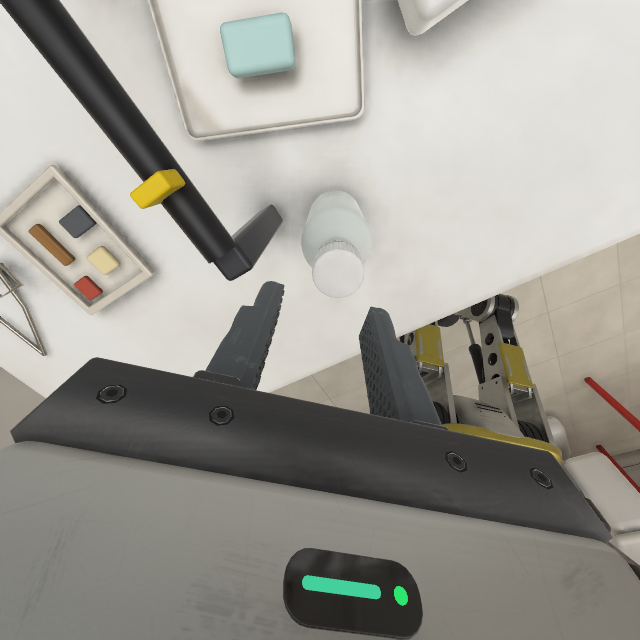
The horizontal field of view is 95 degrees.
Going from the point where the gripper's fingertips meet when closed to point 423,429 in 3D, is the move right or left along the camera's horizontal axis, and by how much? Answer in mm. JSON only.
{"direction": "right", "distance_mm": 22}

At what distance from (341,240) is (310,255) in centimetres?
3.6

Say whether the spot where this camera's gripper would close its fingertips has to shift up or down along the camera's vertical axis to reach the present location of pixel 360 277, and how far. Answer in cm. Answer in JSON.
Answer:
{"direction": "up", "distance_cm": 2.3}

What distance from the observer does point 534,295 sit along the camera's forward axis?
1.345 m

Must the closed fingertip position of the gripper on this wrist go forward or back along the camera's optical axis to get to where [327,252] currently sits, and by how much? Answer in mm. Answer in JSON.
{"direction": "forward", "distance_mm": 27}

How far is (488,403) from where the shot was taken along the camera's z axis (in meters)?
0.733

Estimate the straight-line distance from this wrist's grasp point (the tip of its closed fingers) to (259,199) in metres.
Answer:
0.236

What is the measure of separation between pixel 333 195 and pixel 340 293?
0.463 feet

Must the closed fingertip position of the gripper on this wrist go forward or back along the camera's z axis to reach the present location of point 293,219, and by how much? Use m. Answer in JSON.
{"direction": "forward", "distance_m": 0.191}

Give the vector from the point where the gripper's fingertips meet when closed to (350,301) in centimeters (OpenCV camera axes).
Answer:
(4.0, -2.1, 24.4)

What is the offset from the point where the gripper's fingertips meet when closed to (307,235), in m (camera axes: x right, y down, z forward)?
(-0.012, -0.063, 0.080)

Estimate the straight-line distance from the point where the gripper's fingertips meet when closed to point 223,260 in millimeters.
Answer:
95

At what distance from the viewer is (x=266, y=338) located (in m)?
0.104

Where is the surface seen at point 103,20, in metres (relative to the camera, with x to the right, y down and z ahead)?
(-0.195, -0.269, 0.261)

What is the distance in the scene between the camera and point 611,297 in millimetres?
1338

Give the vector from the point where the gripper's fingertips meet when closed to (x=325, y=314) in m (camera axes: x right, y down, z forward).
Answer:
(0.006, -0.003, 0.256)

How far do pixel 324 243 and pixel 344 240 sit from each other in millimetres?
15

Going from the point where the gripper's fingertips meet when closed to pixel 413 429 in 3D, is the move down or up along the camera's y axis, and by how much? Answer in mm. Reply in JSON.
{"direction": "down", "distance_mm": 30}

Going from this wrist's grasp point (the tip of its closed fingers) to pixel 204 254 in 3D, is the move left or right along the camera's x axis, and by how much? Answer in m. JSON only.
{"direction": "left", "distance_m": 0.079}

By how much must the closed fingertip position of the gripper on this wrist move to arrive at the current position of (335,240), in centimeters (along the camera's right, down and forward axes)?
(0.9, -5.2, 5.3)
